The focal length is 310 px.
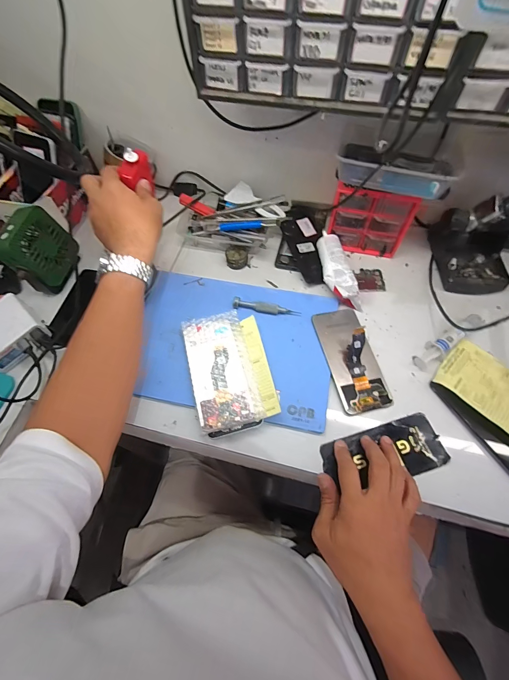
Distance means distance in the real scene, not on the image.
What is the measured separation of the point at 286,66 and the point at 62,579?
1.792 feet

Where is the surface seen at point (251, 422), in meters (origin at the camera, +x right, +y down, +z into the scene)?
(-0.004, 0.108, 0.410)

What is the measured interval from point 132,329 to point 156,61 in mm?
520

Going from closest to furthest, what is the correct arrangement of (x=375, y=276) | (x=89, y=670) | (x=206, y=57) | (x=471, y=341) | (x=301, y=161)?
(x=89, y=670), (x=206, y=57), (x=471, y=341), (x=375, y=276), (x=301, y=161)

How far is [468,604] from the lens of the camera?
0.915 meters

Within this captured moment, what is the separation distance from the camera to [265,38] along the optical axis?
1.095 feet

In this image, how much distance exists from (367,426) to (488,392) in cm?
17.7

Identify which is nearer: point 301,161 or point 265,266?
point 265,266

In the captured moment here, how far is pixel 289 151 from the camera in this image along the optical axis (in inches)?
23.97

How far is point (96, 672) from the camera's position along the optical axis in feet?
0.587

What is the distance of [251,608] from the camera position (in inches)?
11.21

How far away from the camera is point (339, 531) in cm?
33.0

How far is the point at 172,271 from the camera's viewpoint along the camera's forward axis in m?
0.551

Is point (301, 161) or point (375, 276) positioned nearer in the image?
point (375, 276)

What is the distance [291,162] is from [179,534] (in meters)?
0.690

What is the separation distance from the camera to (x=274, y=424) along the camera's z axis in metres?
0.416

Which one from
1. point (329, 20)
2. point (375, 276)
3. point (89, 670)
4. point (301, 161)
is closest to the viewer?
point (89, 670)

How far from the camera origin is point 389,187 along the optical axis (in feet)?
1.509

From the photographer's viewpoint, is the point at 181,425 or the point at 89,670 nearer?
the point at 89,670

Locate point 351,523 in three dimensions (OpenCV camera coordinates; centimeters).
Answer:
(10.1, 19.0, 32.5)

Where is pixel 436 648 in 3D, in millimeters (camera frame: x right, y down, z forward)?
(169, 287, 291)

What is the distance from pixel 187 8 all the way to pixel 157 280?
13.15 inches

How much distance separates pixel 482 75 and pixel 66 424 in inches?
21.85
